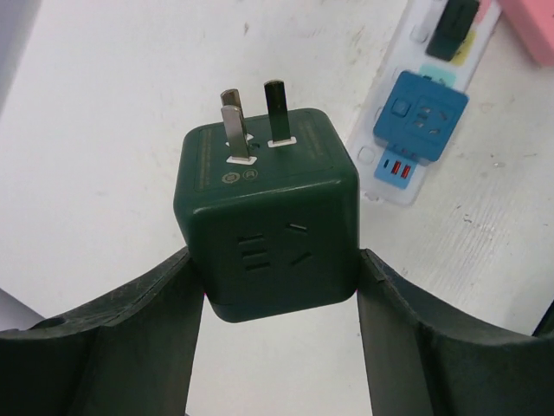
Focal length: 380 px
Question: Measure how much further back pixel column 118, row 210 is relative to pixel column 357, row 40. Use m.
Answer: 0.088

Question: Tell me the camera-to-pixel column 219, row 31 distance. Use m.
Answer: 0.440

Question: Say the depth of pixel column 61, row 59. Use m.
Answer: 0.501

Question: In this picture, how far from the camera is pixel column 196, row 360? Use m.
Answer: 0.463

